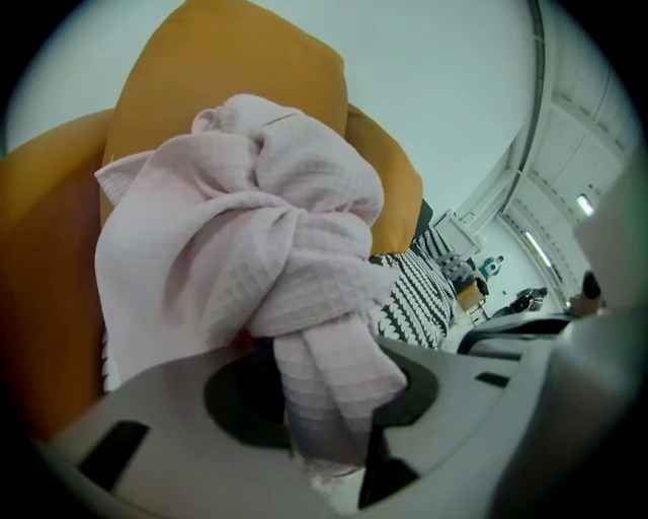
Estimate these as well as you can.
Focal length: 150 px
Can you tell how far pixel <459, 260> is from the camera?
Roughly 82.8 centimeters.

How far is it from pixel <459, 260> over to pixel <454, 293>?
Roughly 23.9 centimeters.

Can you tell if pixel <399, 198> is more than 58 centimeters away from the camera?
No.

Find the real distance, not the image one, between pixel <441, 310> and pixel <438, 265>.
Roughly 57.5 centimeters.

How much distance separates the camera from pixel <449, 241>?
Roughly 116.6 centimeters.

How much distance separates the camera from pixel <441, 310>?
Roughly 47.0 centimeters.

Give me the range from the camera to pixel <442, 237>.
Roughly 93.5 centimeters.

